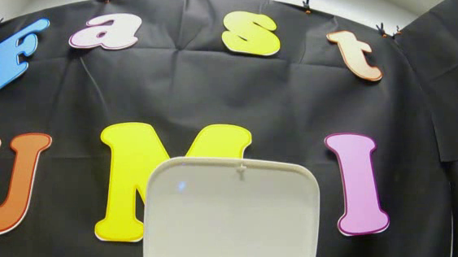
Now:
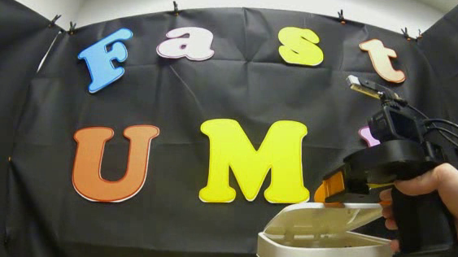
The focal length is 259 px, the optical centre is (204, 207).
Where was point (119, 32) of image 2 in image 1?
[37, 22]
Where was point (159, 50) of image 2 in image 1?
[73, 39]
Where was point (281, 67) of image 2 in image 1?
[223, 56]
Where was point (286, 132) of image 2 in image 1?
[221, 141]
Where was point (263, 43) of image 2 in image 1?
[203, 29]
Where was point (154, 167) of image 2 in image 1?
[41, 189]
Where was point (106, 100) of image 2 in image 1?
[3, 103]
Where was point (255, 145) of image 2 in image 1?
[175, 159]
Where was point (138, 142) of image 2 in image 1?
[25, 156]
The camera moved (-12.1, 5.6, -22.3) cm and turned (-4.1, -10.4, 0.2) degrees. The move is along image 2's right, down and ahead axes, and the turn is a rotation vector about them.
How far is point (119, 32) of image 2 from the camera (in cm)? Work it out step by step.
Same point in image 1: (37, 22)
Lens distortion: too large to triangulate
Depth by eye: about 77.9 cm
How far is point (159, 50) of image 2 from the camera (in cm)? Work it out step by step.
Same point in image 1: (73, 39)
Lens distortion: too large to triangulate
Depth by eye: about 77.7 cm
